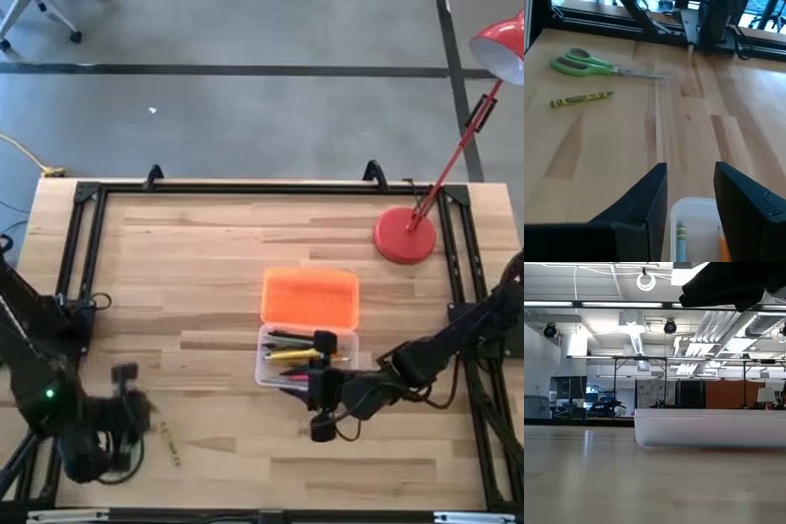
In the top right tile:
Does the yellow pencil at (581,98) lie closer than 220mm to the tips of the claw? No.
